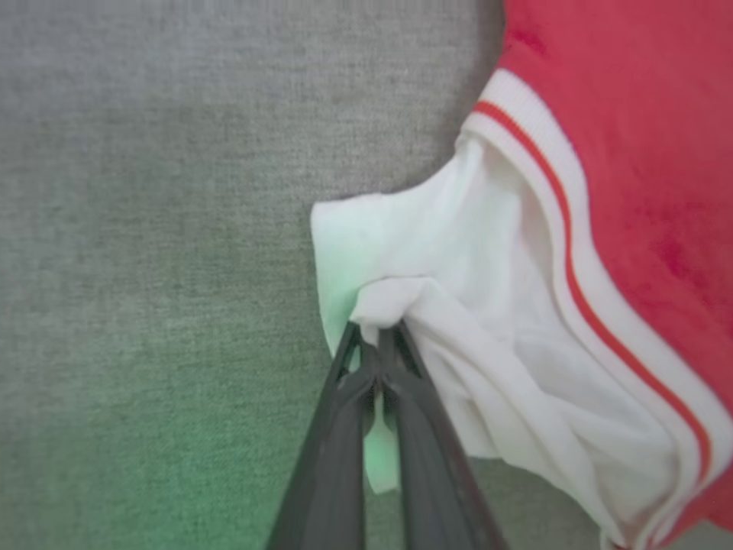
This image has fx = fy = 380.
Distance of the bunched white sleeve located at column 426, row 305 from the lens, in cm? Approx. 8.6 centimeters.
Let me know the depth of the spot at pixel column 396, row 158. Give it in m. Approx. 0.099 meters.
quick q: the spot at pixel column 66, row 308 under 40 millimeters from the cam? No.
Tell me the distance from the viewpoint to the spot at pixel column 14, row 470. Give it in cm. Approx. 9.1 centimeters.
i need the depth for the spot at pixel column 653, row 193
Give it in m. Approx. 0.099 meters.
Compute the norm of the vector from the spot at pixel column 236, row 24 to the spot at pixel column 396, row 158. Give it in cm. Approx. 5.7 centimeters.
